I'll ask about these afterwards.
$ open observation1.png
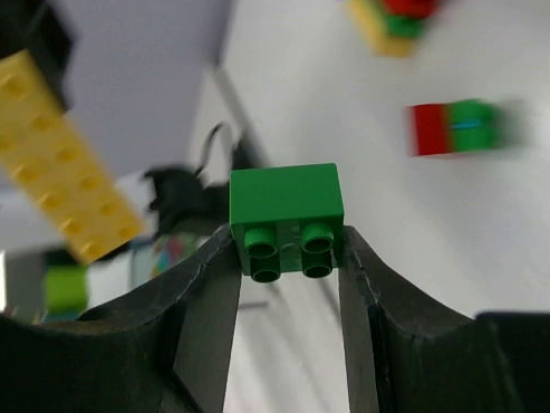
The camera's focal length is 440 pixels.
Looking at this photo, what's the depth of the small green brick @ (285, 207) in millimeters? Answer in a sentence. In camera coordinates, the small green brick @ (285, 207) has a depth of 124 mm.
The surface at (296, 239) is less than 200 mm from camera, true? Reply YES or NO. YES
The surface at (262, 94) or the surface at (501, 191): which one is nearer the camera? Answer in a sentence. Looking at the surface at (262, 94) and the surface at (501, 191), what sits nearer the lens is the surface at (501, 191).
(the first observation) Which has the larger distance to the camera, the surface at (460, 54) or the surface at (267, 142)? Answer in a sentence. Given the surface at (460, 54) and the surface at (267, 142), the farther one from the lens is the surface at (267, 142).
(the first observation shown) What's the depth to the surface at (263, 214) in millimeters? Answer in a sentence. The scene depth at the surface at (263, 214) is 124 mm.
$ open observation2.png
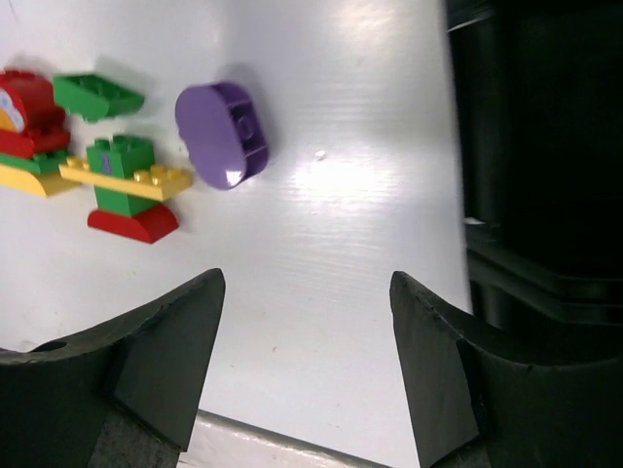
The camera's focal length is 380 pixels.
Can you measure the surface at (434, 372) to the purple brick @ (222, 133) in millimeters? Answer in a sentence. In the real scene, the surface at (434, 372) and the purple brick @ (222, 133) are separated by 180 mm, point to point.
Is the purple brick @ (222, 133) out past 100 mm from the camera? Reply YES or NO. YES
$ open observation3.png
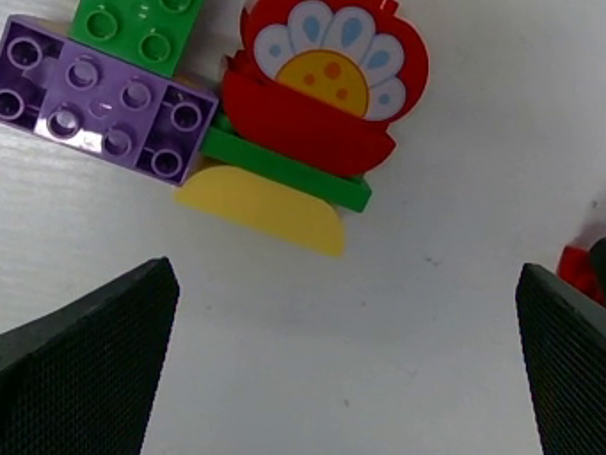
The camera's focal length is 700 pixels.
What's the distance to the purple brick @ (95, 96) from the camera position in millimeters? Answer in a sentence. The purple brick @ (95, 96) sits 213 mm from the camera.
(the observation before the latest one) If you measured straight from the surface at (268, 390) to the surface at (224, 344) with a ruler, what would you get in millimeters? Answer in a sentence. The distance from the surface at (268, 390) to the surface at (224, 344) is 60 mm.
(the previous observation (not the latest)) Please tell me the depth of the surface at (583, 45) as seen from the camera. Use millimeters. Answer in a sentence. In camera coordinates, the surface at (583, 45) has a depth of 171 mm.
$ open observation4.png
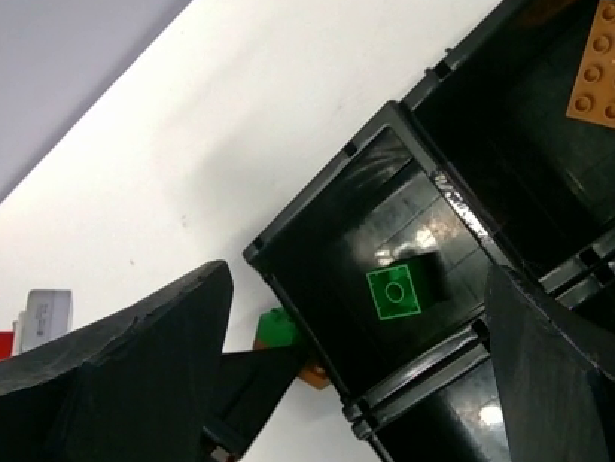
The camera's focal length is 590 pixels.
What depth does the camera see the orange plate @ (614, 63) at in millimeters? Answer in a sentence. Along the camera's viewing axis, the orange plate @ (614, 63) is 286 mm out.
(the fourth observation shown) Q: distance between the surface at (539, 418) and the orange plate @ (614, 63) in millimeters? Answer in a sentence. The actual distance between the surface at (539, 418) and the orange plate @ (614, 63) is close to 256 mm.
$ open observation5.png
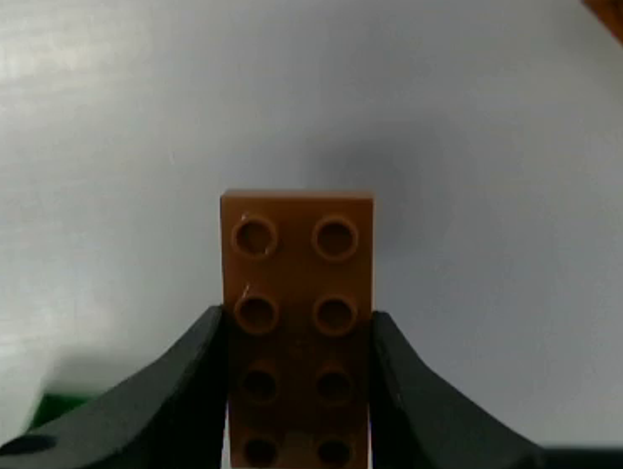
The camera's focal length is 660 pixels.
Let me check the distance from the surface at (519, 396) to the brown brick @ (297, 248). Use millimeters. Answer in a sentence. A string stretched from the surface at (519, 396) to the brown brick @ (297, 248) would measure 142 mm.
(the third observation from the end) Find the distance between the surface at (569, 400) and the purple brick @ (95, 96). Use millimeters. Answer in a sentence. The estimated distance from the purple brick @ (95, 96) to the surface at (569, 400) is 162 mm.
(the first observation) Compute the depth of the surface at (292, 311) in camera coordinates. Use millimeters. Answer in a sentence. The camera is separated from the surface at (292, 311) by 541 mm.
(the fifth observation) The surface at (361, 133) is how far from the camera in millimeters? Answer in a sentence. Measured from the camera, the surface at (361, 133) is 203 mm away.
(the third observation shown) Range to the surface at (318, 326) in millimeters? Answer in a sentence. The z-distance from the camera to the surface at (318, 326) is 302 mm.
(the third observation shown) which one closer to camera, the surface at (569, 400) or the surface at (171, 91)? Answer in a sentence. Out of the surface at (569, 400) and the surface at (171, 91), closest to the camera is the surface at (569, 400).
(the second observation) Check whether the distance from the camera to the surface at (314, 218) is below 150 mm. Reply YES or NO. NO
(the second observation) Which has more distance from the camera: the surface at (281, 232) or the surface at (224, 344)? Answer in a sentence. Seen from the camera, of the surface at (224, 344) and the surface at (281, 232) the further one is the surface at (224, 344).
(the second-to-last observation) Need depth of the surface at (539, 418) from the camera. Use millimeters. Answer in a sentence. Looking through the camera, the surface at (539, 418) is about 94 mm away.
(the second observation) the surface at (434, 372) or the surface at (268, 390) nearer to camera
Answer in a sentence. Looking at the surface at (434, 372) and the surface at (268, 390), the camera sits closer to the surface at (434, 372).
